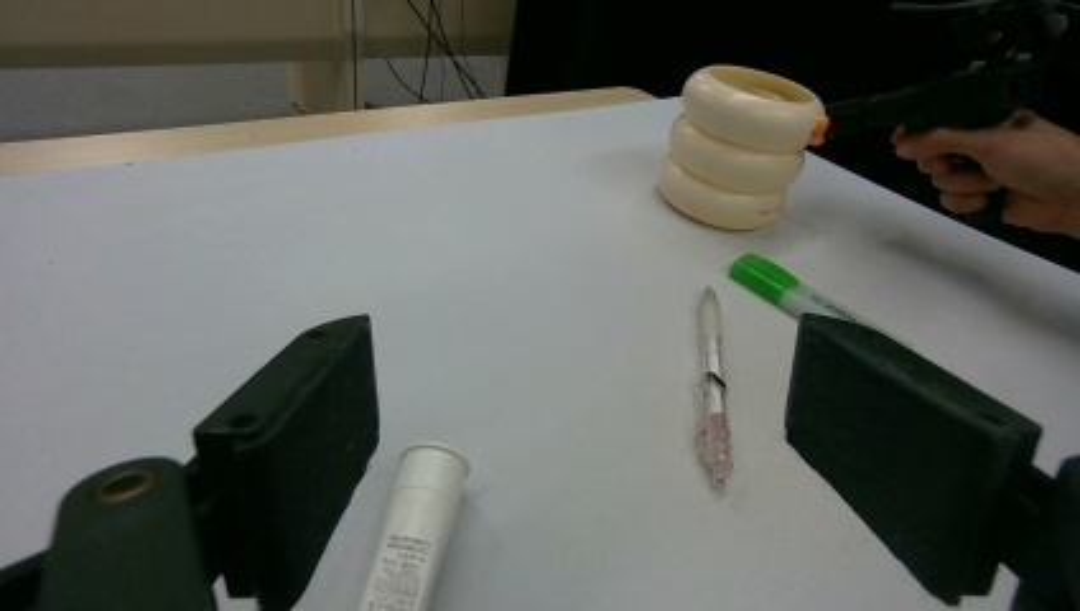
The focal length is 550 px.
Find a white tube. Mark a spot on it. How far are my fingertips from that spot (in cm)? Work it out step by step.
Where the fingertips would meet: at (590, 337), depth ≈ 11.2 cm
White tube: at (434, 474), depth ≈ 19.3 cm
Ahead = object depth − fingertip depth = 19.3 − 11.2 = 8.1 cm
Right of the fingertips ≈ -4.7 cm
Down from the fingertips ≈ 5.3 cm
Distance = √(ahead² + right² + down²) = √(8.1² + (-4.7)² + 5.3²) = 10.8 cm
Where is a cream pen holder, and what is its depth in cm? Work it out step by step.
Position in the image: (747, 123)
Edges: (671, 127), (800, 167)
Size in pixels = √((800 − 671)² + (167 − 127)²) = 135 px
True size ≈ 9.7 cm
Distance = focal length × true size / size in pixels = 550 × 9.7 / 135 = 39.5 cm
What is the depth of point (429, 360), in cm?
26.6
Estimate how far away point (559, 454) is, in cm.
23.6
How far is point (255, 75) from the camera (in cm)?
232.5
